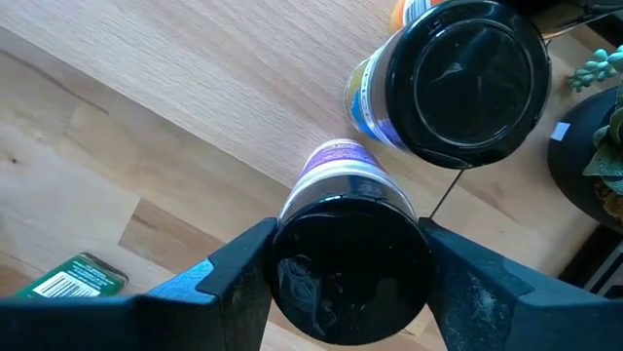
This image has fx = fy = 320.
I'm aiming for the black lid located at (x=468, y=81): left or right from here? right
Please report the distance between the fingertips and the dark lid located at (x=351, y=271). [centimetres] 2.9 centimetres
